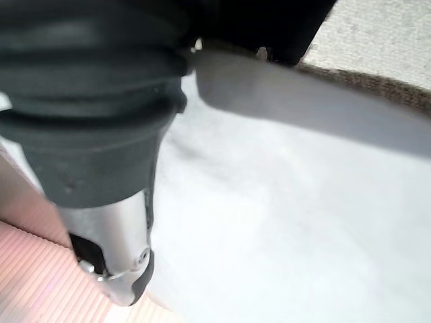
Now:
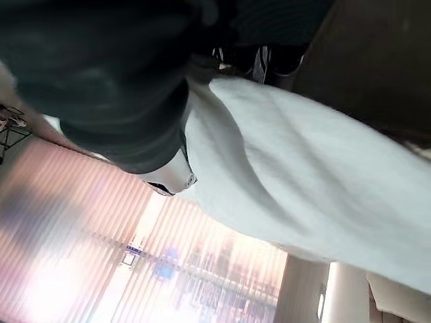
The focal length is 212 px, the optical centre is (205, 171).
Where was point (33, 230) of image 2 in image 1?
out of view
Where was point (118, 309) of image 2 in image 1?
out of view
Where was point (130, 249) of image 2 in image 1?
out of view
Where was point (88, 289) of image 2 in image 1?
out of view
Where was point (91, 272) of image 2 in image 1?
out of view
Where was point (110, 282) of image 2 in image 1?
out of view
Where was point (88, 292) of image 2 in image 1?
out of view
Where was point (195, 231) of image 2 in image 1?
out of view
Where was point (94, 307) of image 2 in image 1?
out of view
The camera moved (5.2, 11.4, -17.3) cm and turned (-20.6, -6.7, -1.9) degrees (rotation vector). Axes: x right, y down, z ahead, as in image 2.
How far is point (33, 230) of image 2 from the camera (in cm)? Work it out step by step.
Match in image 1: out of view, so can't triangulate
Depth ≈ 185.0 cm
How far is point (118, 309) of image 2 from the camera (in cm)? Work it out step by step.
Match in image 1: out of view, so can't triangulate
Depth ≈ 170.9 cm
